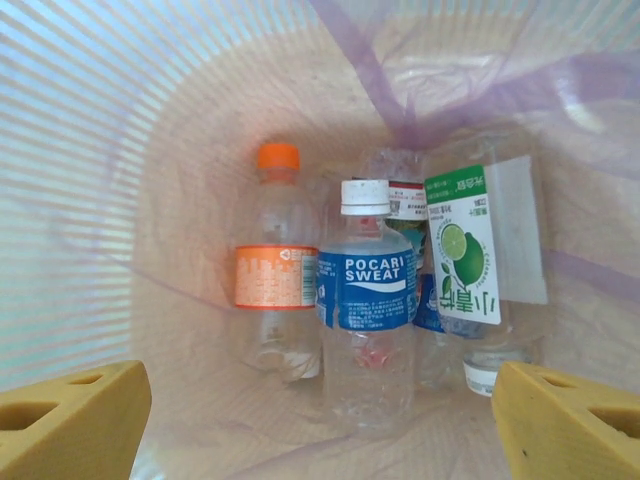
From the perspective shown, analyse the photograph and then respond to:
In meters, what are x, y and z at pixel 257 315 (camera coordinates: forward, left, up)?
(0.256, 0.039, -0.051)

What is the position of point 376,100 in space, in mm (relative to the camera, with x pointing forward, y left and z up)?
(237, -35, 83)

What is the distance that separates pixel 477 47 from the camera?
0.586 feet

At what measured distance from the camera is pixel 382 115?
0.832 feet

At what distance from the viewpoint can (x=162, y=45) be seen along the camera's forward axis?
0.517 feet

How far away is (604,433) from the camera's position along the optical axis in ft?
0.201

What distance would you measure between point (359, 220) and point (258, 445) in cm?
14.3

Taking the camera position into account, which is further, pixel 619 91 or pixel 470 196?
pixel 470 196

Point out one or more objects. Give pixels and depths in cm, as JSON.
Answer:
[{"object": "lined bin", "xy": [151, 150], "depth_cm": 18.5}]

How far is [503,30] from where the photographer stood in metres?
0.163

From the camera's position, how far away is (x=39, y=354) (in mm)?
136

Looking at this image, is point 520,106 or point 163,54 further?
point 520,106

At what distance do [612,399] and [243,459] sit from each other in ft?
0.611

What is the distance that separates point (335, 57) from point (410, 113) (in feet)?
0.249

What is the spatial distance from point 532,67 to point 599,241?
0.290 ft

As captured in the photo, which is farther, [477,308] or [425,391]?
[425,391]

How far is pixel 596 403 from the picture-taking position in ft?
0.232

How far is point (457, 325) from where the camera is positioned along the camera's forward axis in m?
0.267
